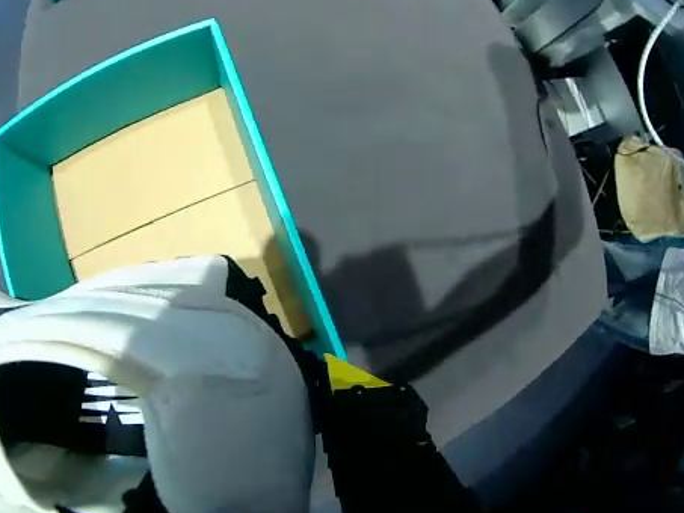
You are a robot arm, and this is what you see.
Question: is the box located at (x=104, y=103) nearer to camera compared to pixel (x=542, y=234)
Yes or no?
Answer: yes

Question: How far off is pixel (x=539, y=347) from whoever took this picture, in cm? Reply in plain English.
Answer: The depth of pixel (x=539, y=347) is 49.2 centimeters.

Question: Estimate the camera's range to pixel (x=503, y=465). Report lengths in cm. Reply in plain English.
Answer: The depth of pixel (x=503, y=465) is 141.6 centimeters.

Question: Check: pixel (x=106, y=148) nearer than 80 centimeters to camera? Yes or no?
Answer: yes

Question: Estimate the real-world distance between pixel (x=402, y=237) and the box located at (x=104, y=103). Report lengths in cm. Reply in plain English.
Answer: Pixel (x=402, y=237) and the box located at (x=104, y=103) are 41.7 centimeters apart.

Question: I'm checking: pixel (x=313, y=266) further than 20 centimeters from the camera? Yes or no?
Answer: yes

